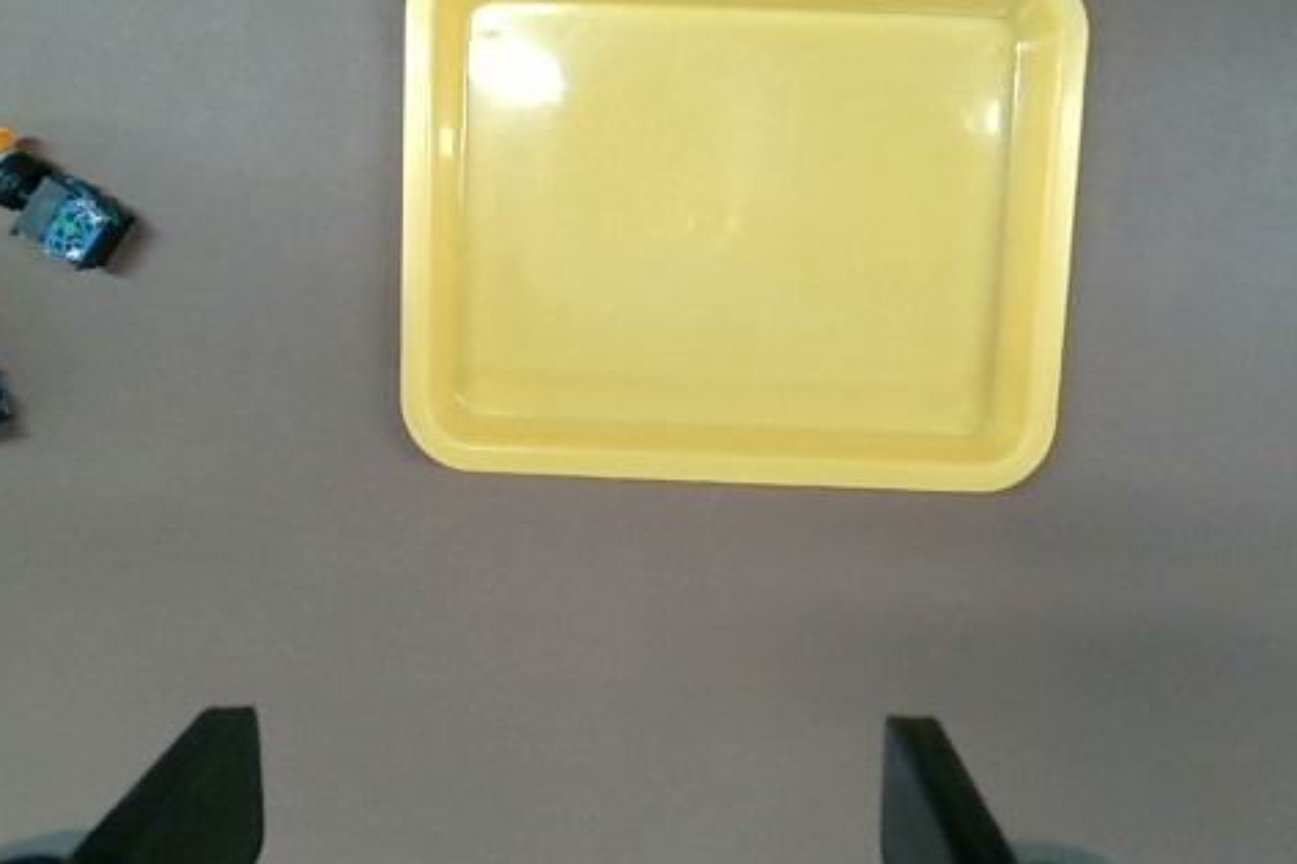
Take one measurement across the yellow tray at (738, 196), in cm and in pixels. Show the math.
Physical size ≈ 33.8 cm
Edges: (405, 201), (1070, 227)
Size in the image = √((1070 - 405)² + (227 - 201)²) = 666 px
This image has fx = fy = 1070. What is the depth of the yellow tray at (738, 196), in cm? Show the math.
Depth = focal length · physical size / size in the image = 1070 · 33.8 / 666 = 54.3 cm
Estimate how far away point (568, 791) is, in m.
0.594
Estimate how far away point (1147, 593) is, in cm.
57.5
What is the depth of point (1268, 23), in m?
0.540
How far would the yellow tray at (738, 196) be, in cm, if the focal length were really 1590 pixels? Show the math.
Depth = focal length · physical size / size in the image = 1590 · 33.8 / 666 = 80.7 cm
